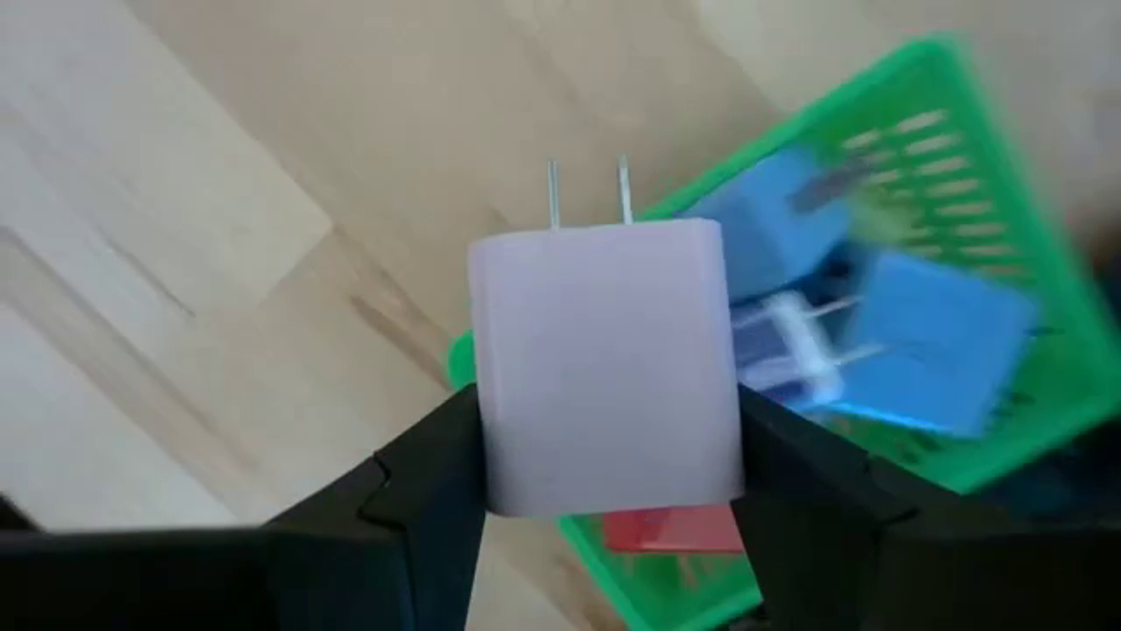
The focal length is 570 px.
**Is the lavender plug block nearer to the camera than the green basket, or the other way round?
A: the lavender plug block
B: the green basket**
A

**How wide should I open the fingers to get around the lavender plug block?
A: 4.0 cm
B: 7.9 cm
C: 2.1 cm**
A

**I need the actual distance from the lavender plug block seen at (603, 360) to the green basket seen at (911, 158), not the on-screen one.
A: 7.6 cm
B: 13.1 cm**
B

